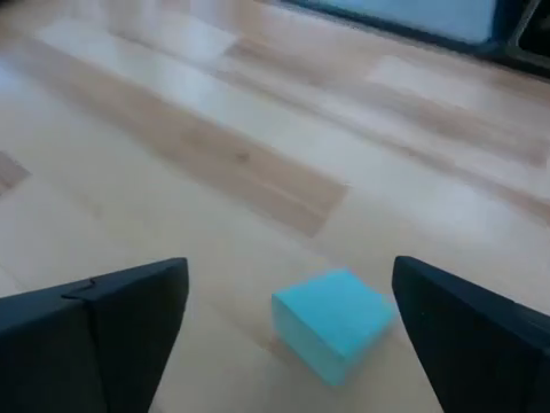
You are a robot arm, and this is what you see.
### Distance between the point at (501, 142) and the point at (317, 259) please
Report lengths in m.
roughly 0.126 m

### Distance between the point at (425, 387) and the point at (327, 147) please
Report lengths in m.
roughly 0.126 m

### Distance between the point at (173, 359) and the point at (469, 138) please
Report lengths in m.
roughly 0.190 m

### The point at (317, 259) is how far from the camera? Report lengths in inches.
roughly 6.6 in

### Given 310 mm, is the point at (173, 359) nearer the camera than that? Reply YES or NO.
YES

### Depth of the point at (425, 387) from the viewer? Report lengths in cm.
roughly 13.6 cm

